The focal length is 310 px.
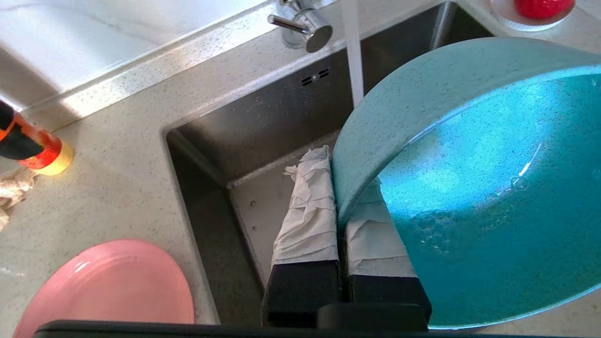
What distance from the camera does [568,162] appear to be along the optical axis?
5.92 inches

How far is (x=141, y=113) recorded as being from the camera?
48.7cm

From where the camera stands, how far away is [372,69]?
0.54 metres

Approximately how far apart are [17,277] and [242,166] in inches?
14.50

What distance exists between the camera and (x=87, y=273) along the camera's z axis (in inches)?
13.97

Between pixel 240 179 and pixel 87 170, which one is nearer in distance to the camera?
pixel 87 170

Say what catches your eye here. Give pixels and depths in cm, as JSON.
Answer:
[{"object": "sink", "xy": [263, 118], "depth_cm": 53.9}, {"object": "pink plate", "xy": [108, 287], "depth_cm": 35.3}]

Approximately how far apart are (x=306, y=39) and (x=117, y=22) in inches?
10.61

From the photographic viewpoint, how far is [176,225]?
387 millimetres

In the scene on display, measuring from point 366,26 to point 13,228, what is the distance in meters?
0.60

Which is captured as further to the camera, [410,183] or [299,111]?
[299,111]

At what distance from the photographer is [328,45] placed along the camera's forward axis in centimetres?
48.6

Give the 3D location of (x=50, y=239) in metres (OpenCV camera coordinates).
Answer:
(-0.336, 0.087, 0.401)

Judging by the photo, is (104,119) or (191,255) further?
(104,119)

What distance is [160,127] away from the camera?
0.47 metres

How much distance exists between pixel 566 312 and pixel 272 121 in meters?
0.47

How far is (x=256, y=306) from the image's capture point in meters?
0.47

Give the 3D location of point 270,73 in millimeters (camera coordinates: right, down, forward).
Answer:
(-50, -161, 486)
